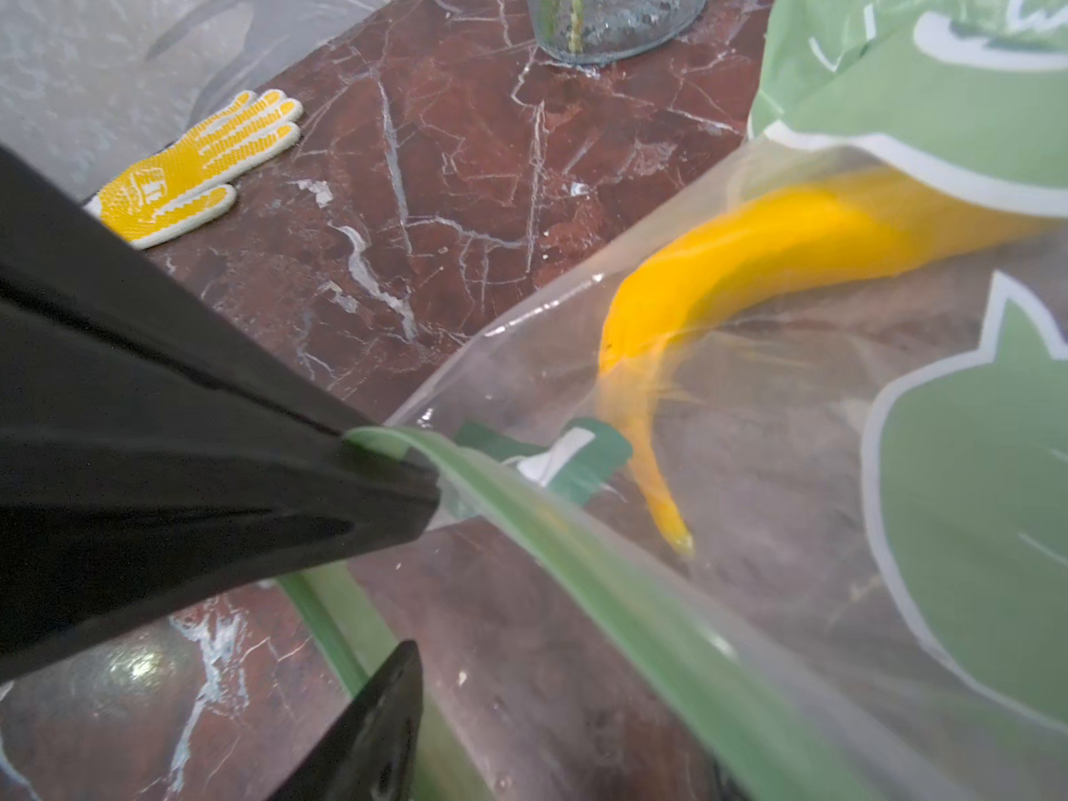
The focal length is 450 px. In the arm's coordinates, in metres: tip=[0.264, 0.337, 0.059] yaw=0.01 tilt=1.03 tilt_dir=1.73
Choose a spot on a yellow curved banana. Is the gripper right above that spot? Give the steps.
Yellow curved banana: pixel (856, 226)
Where the gripper would land: (596, 673)
Error right in the image ~ 0.091 m
Error up in the image ~ 0.107 m
Image right, in the arm's axes = (cos(yaw), sin(yaw)) = (cos(0.01), sin(0.01)) = (1.000, 0.010)
Image up, in the arm's axes = (-sin(yaw), cos(yaw)) = (-0.010, 1.000)
Move = error right * image right + error up * image up = 0.091 * (1.000, 0.010) + 0.107 * (-0.010, 1.000) = (0.090, 0.108) m
New position = tip + move = (0.264, 0.337) + (0.090, 0.108) = (0.354, 0.445) m
Distance to move = sqrt(0.090**2 + 0.108**2) = 0.141 m
Lined up (within 0.02 m)? 0.141 >= 0.02, so no
